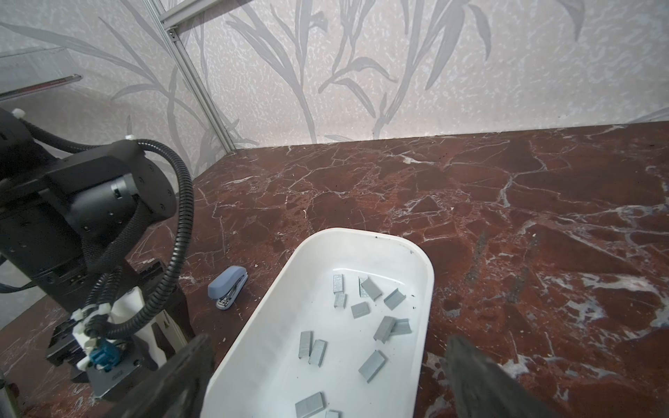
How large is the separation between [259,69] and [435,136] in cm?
52.5

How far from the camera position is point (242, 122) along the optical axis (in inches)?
33.42

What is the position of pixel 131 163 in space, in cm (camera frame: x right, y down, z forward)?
(-15.8, -3.6, 19.2)

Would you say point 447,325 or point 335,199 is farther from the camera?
point 335,199

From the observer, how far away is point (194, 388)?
0.081m

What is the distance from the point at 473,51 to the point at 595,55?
18.6 centimetres

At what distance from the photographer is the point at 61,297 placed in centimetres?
18.8

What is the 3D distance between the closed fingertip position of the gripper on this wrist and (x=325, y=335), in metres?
0.204

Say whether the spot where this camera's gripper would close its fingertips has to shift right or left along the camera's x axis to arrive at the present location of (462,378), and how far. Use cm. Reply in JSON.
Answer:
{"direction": "right", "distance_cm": 4.9}

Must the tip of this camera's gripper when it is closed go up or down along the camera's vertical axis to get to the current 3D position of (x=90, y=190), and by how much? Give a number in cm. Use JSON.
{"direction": "up", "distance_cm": 6.6}

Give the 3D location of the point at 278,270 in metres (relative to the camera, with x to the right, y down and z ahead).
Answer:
(-0.076, 0.090, 0.379)

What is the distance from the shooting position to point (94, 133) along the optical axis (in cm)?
61.6

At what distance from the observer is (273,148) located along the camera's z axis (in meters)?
0.782

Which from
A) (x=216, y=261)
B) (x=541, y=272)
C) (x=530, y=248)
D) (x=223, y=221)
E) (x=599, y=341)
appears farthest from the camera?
(x=223, y=221)

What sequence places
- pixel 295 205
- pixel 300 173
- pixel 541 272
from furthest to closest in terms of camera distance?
pixel 300 173 > pixel 295 205 > pixel 541 272

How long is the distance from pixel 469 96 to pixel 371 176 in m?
0.269

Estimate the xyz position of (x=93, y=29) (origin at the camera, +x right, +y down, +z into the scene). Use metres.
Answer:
(-0.591, -0.432, 0.598)

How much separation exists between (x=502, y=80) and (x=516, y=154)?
0.160m

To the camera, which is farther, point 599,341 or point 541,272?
point 541,272

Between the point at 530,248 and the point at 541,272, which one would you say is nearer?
the point at 541,272

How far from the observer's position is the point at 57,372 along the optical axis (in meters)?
0.351

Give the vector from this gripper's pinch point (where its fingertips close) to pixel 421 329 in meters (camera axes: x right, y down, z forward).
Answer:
(0.079, 0.041, 0.099)

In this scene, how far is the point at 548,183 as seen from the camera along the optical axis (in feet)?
1.162

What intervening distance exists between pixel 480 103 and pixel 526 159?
0.557ft

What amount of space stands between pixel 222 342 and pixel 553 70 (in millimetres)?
697

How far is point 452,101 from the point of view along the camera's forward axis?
52.9 centimetres

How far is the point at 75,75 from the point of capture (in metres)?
0.503
